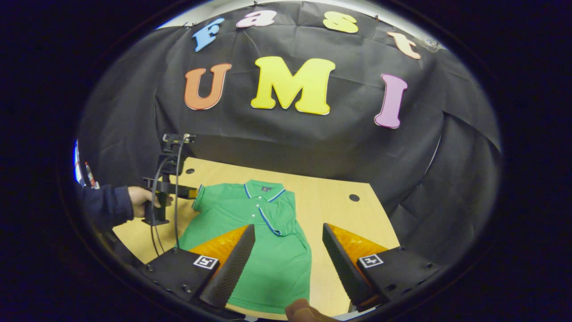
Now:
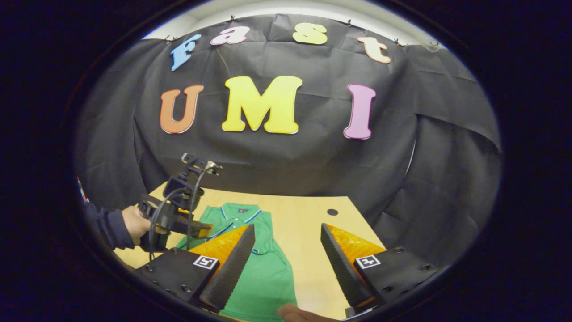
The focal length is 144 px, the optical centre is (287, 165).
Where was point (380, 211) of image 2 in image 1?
[397, 203]
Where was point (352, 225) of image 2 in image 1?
[371, 213]
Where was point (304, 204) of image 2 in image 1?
[328, 186]
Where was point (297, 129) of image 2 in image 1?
[329, 110]
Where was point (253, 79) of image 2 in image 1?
[284, 60]
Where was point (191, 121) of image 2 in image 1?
[218, 98]
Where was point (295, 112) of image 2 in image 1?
[327, 94]
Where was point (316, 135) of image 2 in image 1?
[347, 119]
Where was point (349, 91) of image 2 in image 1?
[382, 80]
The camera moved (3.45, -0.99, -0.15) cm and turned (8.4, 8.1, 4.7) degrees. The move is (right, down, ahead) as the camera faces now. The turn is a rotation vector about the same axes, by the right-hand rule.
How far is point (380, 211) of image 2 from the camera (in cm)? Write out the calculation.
Match in image 1: (397, 203)
Lens distortion: too large to triangulate
Estimated depth ~ 79.5 cm
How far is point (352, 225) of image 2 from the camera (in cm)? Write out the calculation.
Match in image 1: (371, 213)
Lens distortion: too large to triangulate
Estimated depth ~ 51.7 cm
